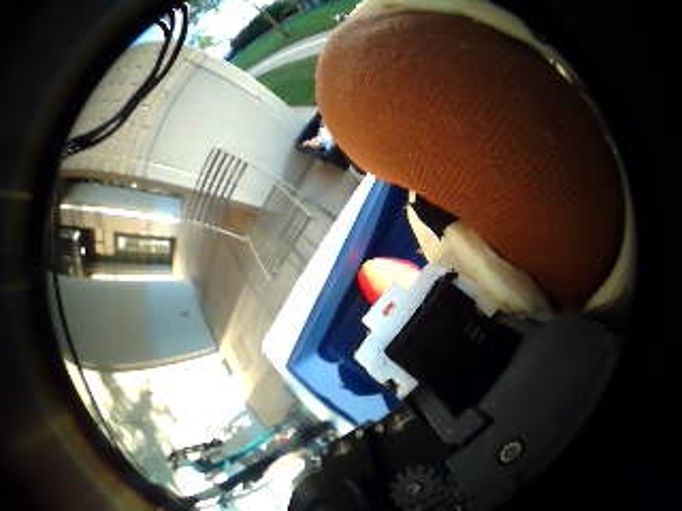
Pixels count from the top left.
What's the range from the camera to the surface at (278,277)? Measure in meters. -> 1.480 meters
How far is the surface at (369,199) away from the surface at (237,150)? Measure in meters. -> 1.173 meters
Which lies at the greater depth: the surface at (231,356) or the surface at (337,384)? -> the surface at (231,356)
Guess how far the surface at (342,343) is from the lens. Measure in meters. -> 0.268 meters
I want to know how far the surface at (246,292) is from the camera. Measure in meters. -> 1.755 meters
